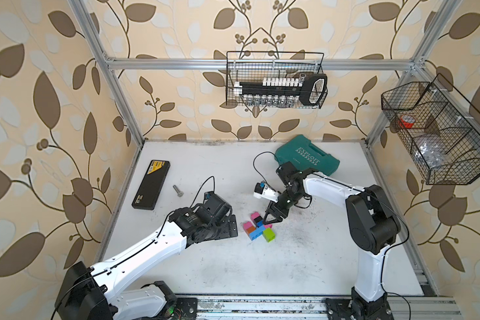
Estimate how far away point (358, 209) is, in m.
0.528
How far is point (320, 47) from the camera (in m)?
0.899
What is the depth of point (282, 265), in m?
0.849
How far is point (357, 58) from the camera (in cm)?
92.9
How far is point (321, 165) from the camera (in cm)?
108.2
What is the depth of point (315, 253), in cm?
87.4
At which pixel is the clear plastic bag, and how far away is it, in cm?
(429, 147), 73.1 cm
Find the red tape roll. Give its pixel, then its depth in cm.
(407, 120), 81.6 cm
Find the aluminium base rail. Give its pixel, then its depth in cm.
(213, 310), 76.9 cm
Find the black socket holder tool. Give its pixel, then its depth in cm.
(310, 89), 85.3 cm
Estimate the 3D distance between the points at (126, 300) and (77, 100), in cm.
65.7
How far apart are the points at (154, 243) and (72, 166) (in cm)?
50.5
